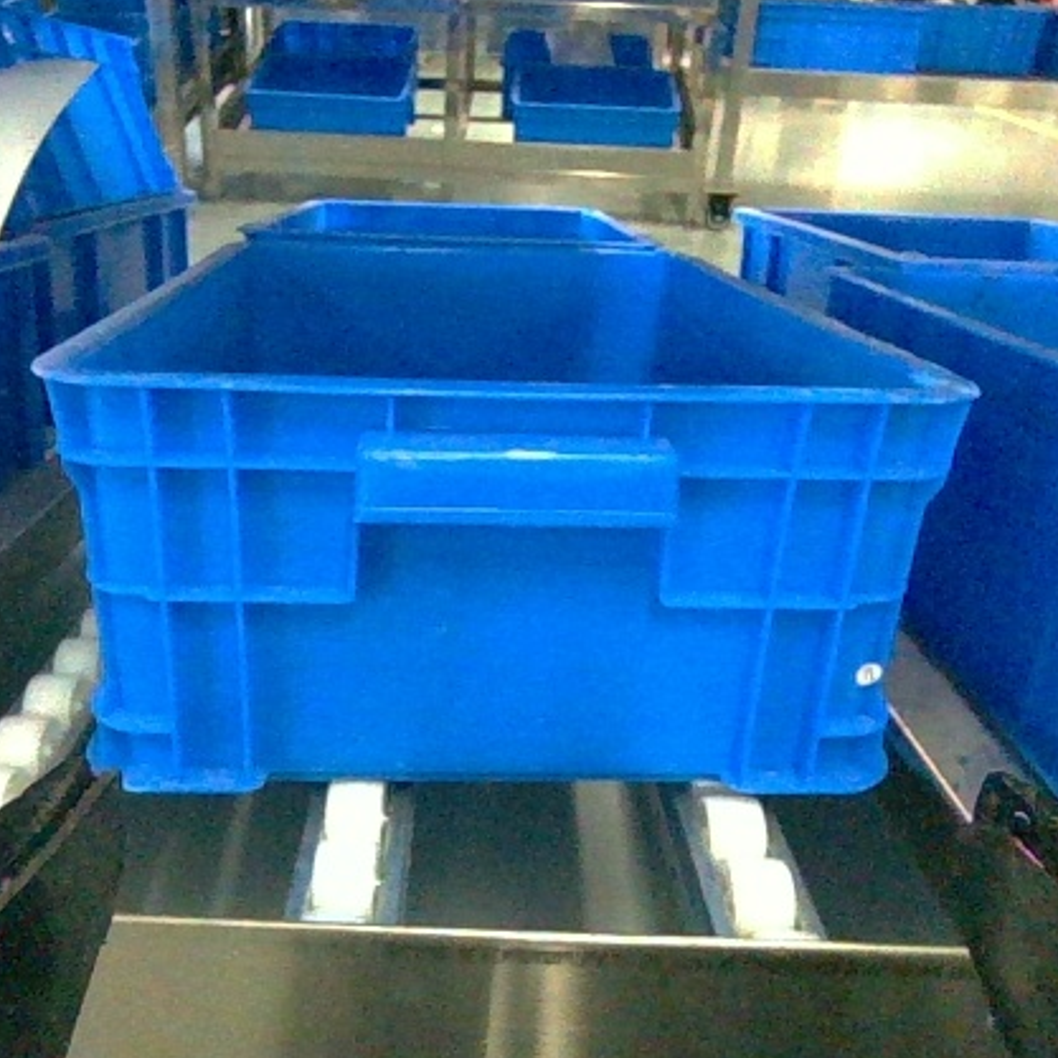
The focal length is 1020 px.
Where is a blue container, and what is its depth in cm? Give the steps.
Position in the image: (501, 539)
Edge pixels: (79, 497), (934, 497)
Span in pixels = 934 − 79 = 855 px
Real span ≈ 29.9 cm
Depth = focal length × real span / span in pixels = 1020 × 29.9 / 855 = 35.7 cm
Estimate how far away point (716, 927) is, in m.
0.351
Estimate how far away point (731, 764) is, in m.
0.399
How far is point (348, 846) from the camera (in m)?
0.368
